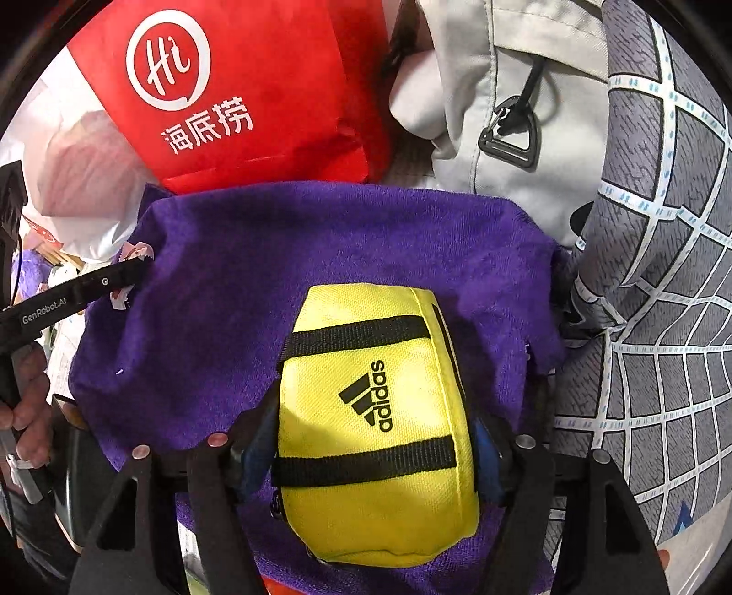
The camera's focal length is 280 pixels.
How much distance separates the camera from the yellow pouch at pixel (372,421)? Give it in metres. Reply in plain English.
Its depth is about 0.088 m.
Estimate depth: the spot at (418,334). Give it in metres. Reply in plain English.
The spot at (418,334) sits about 0.107 m away.
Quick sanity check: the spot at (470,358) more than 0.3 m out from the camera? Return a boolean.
False
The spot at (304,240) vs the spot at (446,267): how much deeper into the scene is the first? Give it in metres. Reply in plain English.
My estimate is 0.039 m.
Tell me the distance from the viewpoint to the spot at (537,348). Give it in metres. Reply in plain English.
0.102 m or so.
